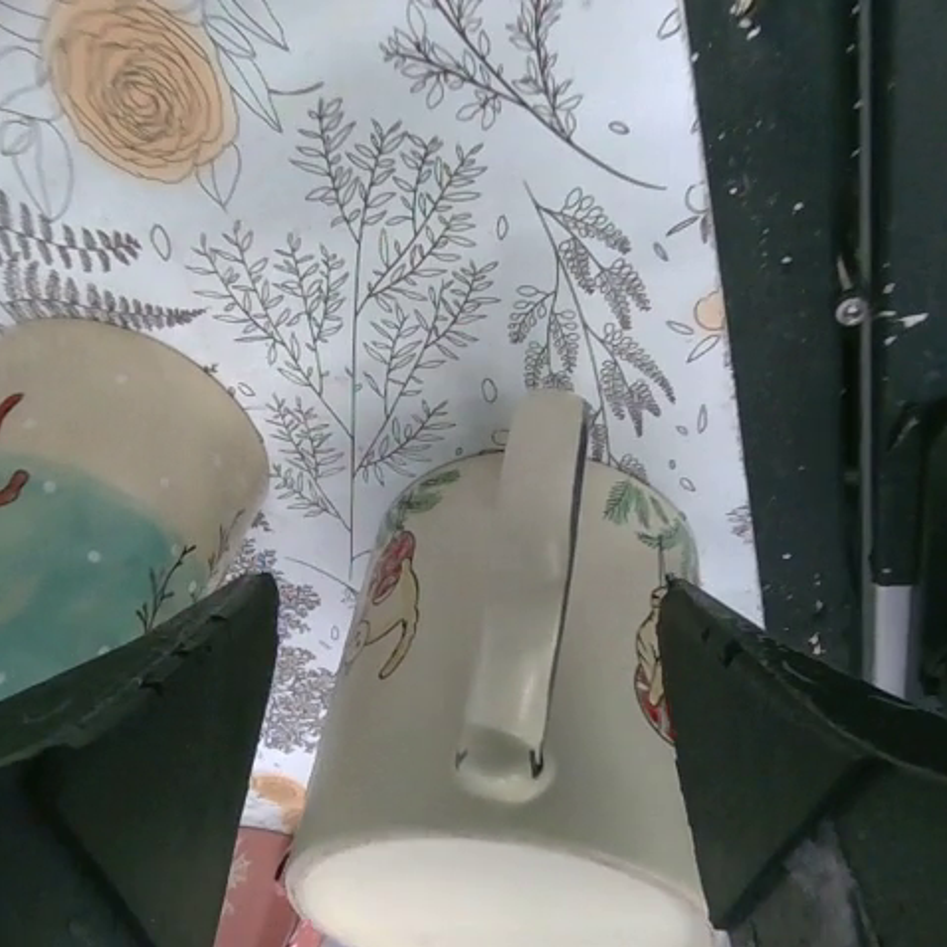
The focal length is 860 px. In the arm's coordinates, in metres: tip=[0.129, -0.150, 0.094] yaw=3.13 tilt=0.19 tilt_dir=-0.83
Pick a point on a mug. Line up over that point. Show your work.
Mug: at (492, 837)
Going straight down, the gripper lands at: (513, 328)
Gap right in the image ≈ 0.008 m (measured in the arm's xy plane; from this camera angle, the point appears left of the landing spot)
Gap up in the image ≈ -0.049 m
Image right, in the arm's axes = (cos(yaw), sin(yaw)) = (cos(3.13), sin(3.13)) = (-1.000, 0.012)
Image up, in the arm's axes = (-sin(yaw), cos(yaw)) = (-0.012, -1.000)
Move = gap right × image right + gap up × image up = 0.008 × (-1.000, 0.012) + (-0.049) × (-0.012, -1.000) = (-0.007, 0.049) m
Target = tip + move = (0.129, -0.150) + (-0.007, 0.049) = (0.122, -0.101) m
Length of the move = √((-0.007)² + 0.049²) = 0.049 m
Lined up already (within 0.02 m)? 0.049 ≥ 0.02, so no
